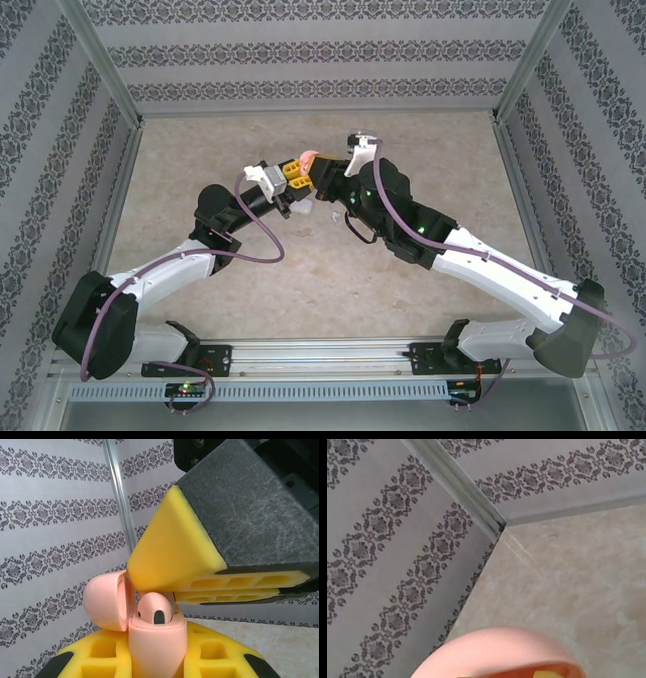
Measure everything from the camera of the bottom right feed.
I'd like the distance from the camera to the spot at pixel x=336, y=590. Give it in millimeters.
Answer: 701 millimeters
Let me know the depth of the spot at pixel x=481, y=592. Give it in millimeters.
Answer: 786 millimeters
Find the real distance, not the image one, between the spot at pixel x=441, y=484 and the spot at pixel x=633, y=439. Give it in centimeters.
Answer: 40.1 centimeters
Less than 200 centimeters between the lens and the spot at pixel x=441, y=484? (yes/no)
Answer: yes
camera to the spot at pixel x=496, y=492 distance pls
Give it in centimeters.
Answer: 87.2 centimeters
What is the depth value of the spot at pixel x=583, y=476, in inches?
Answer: 28.6 inches
